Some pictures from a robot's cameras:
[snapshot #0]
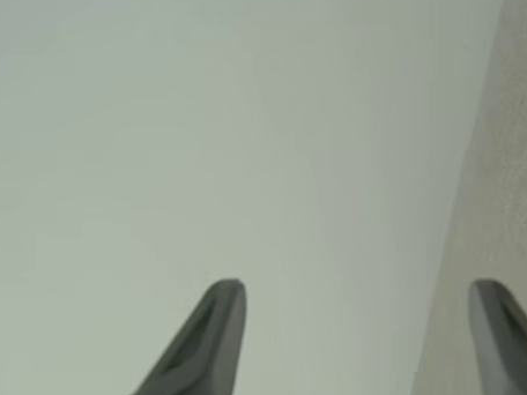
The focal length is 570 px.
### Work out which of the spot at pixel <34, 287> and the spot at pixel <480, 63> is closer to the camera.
The spot at pixel <480, 63>

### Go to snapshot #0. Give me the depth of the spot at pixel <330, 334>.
Roughly 74.5 cm

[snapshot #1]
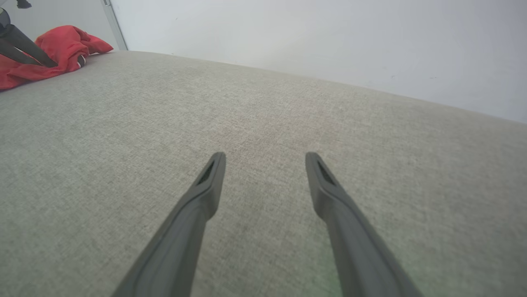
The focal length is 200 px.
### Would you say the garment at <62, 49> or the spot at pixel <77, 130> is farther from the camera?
The garment at <62, 49>

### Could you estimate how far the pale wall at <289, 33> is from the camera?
Roughly 46.6 cm

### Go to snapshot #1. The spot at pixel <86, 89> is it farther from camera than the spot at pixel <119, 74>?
Nope

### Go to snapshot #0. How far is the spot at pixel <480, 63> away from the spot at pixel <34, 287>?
Roughly 59.1 cm

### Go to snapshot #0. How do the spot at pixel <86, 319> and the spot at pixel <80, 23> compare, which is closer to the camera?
The spot at pixel <80, 23>

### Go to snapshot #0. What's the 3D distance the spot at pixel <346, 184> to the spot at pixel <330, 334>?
Roughly 22.2 cm

